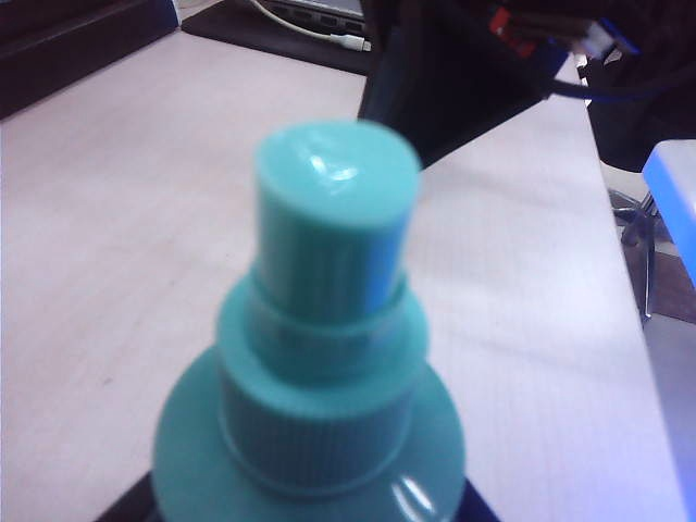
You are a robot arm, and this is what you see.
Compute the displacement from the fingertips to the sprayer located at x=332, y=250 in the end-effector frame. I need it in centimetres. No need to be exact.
Right: 1 cm, then up: 5 cm, then back: 1 cm.
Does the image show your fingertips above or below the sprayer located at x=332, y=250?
Below.
